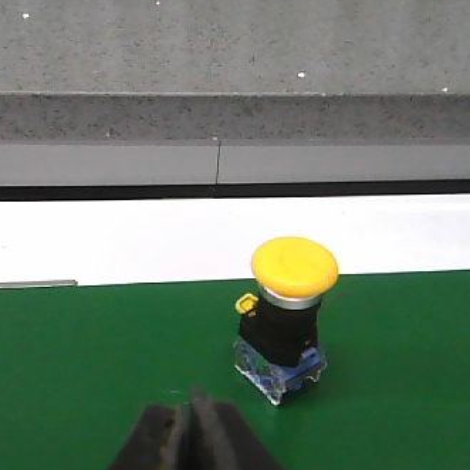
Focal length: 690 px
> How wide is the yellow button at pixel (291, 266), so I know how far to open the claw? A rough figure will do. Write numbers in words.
Thirty-six millimetres
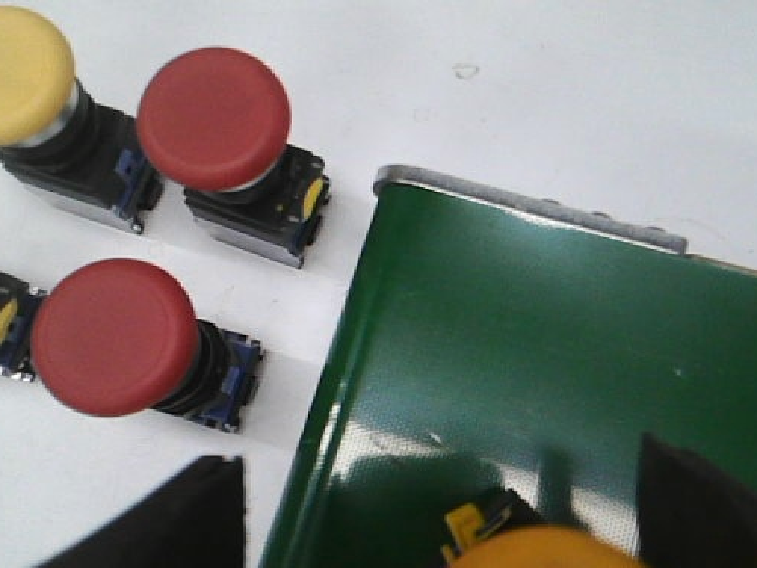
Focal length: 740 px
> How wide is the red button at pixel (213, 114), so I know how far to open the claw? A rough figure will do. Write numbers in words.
Thirty-seven millimetres
